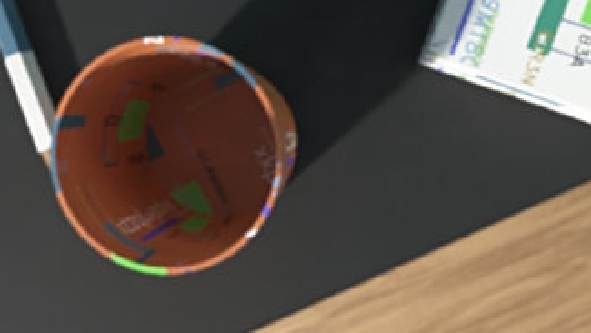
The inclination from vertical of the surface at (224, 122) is 90 degrees.
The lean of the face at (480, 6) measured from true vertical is 90 degrees.
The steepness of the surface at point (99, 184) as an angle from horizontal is 88 degrees.
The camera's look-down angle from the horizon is 82 degrees.
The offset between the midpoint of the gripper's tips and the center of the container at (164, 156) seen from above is 47mm.
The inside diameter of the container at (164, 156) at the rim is 48mm.
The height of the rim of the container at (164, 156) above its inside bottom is 54mm.
